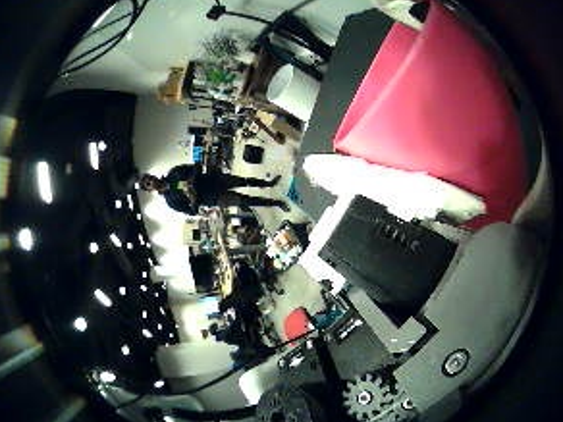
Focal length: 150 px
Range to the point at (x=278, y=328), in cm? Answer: 283.1 centimeters.
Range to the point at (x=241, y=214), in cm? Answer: 288.7 centimeters.
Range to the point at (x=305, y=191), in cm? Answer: 53.7 centimeters.
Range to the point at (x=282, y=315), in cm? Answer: 268.4 centimeters.
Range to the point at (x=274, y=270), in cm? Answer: 283.5 centimeters.
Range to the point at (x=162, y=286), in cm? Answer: 470.1 centimeters.
